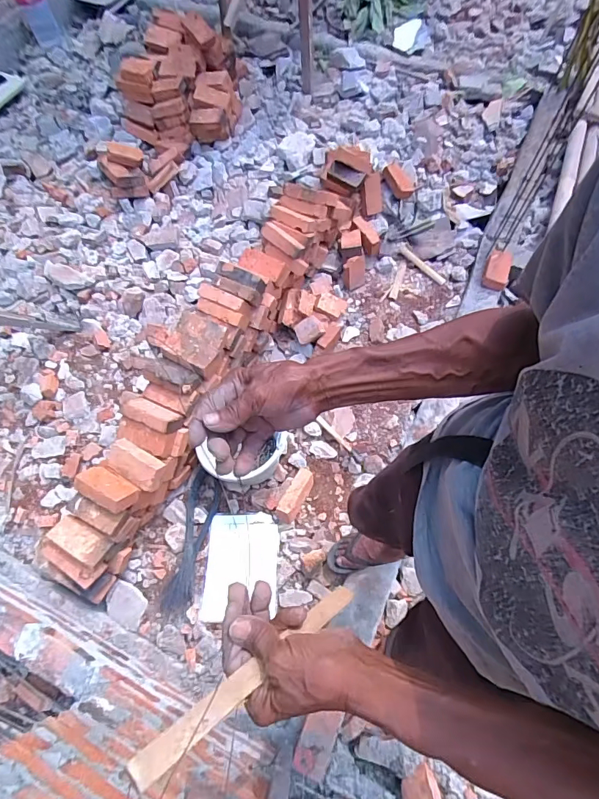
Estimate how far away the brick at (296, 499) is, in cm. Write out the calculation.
Opposite edges: (308, 469), (279, 523)
Actual span ≈ 19.8 cm
Span in the image = √((308 - 279)² + (523 - 469)²) = 61 px
Focal length ≈ 430 px
Depth = focal length · actual span / span in the image = 430 · 19.8 / 61 = 139.6 cm
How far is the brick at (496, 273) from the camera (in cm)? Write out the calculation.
Opposite edges: (501, 250), (493, 290)
Actual span ≈ 15.9 cm
Span in the image = √((501 - 493)² + (290 - 250)²) = 41 px
Depth = focal length · actual span / span in the image = 430 · 15.9 / 41 = 166.8 cm
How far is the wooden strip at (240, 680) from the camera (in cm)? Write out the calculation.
Opposite edges: (131, 780), (351, 594)
Actual span ≈ 24.1 cm
Span in the image = √((351 - 131)² + (780 - 594)²) = 288 px
Depth = focal length · actual span / span in the image = 430 · 24.1 / 288 = 36.0 cm
